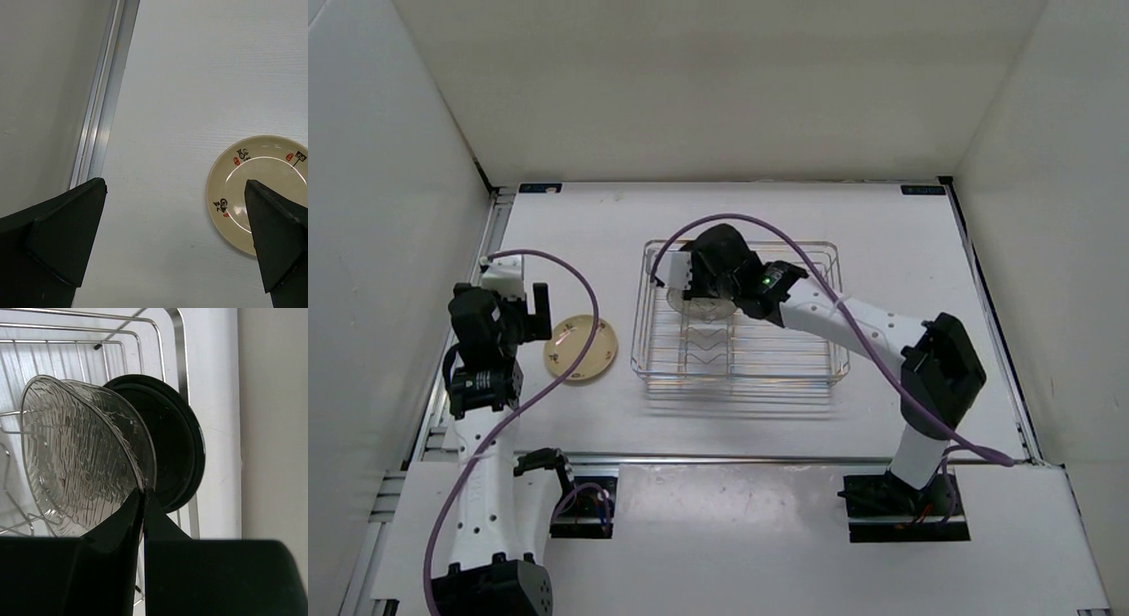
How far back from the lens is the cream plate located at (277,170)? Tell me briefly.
About 32.6 cm from the camera.
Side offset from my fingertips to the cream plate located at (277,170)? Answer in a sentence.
It comes to 12.8 cm right.
